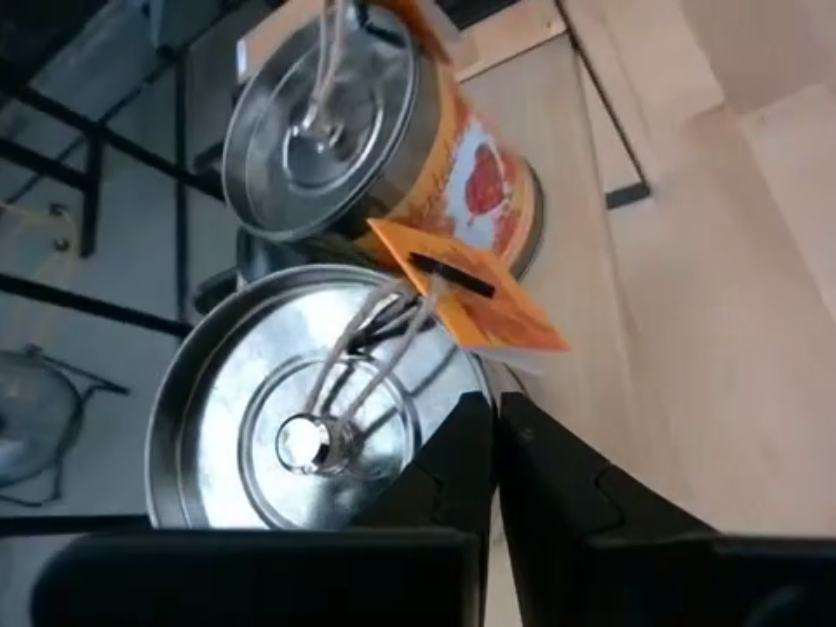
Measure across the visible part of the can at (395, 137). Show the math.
True size ≈ 10.1 cm
Edges: (238, 105), (526, 164)
Size in pixels = √((526 − 238)² + (164 − 105)²) = 294 px
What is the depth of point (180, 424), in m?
0.142
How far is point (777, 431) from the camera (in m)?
0.286
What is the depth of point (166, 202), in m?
2.192
